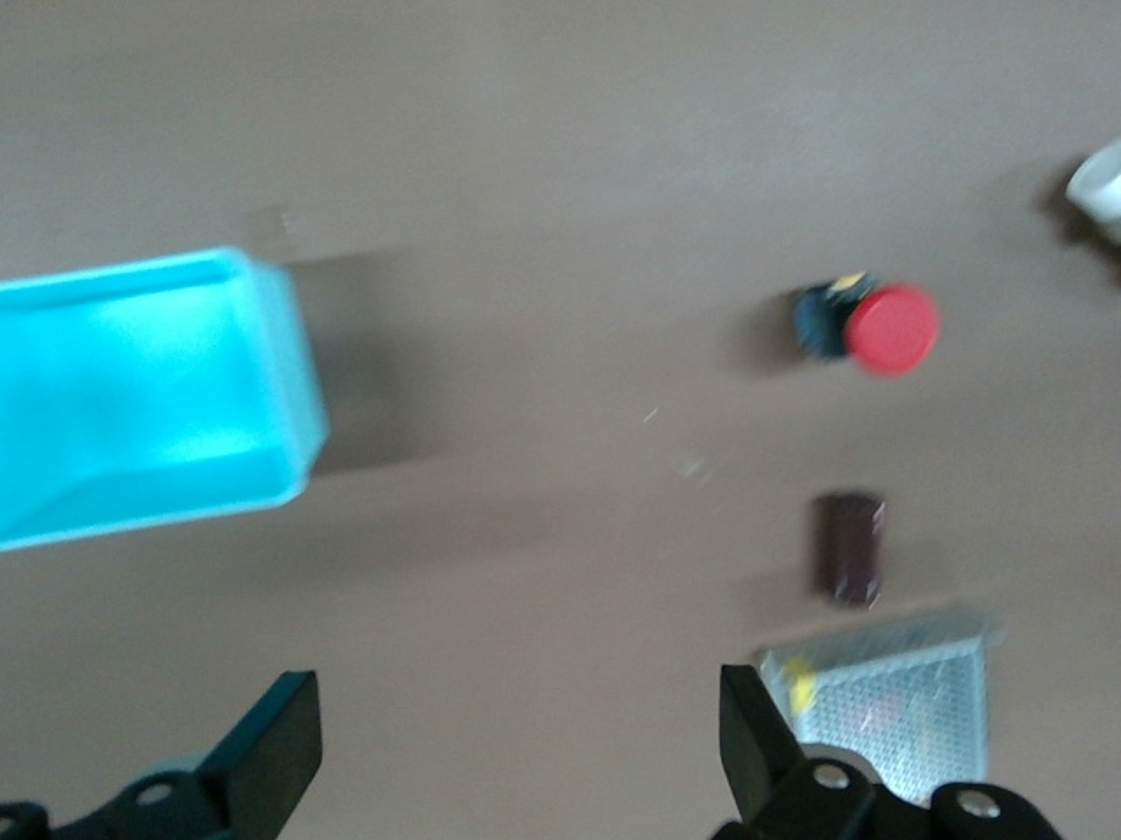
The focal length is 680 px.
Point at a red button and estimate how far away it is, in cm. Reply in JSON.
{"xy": [894, 324], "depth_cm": 29.2}
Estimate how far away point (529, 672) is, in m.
0.41
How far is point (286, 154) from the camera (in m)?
0.33
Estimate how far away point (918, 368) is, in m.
0.38
